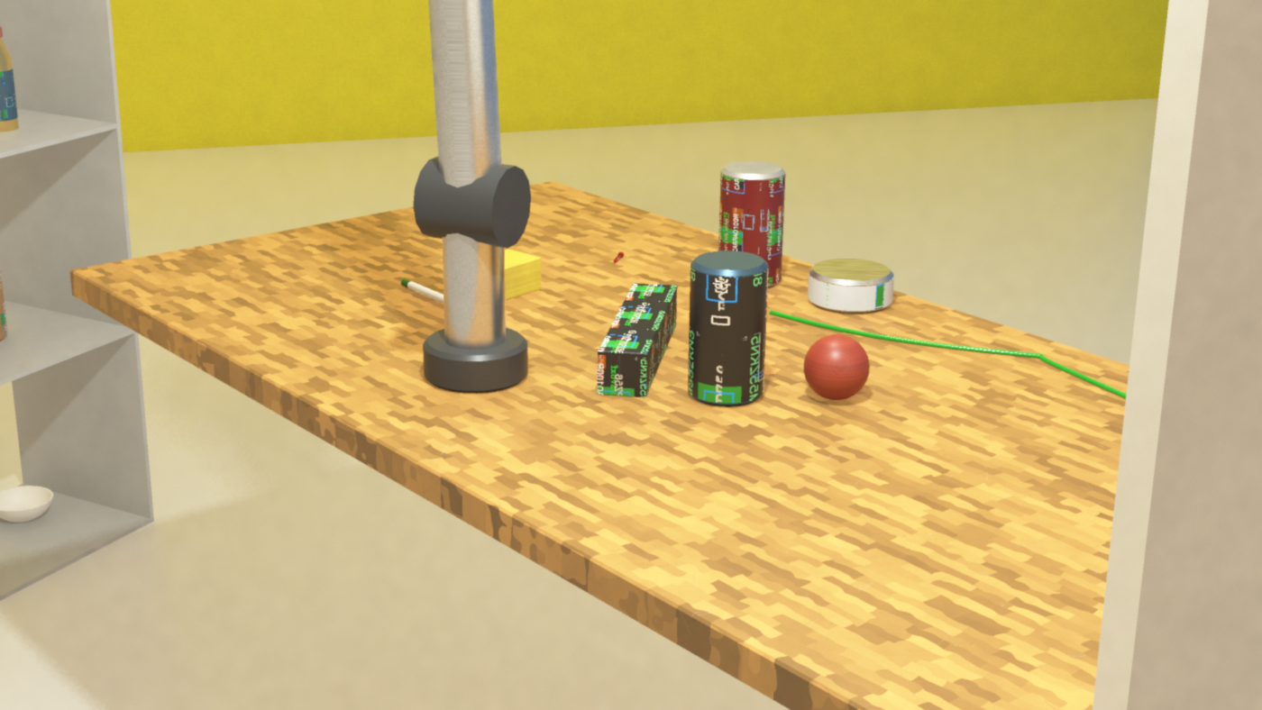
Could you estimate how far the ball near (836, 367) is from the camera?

153 cm

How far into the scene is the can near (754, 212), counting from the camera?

183 cm

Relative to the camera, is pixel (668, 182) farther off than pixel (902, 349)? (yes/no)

yes

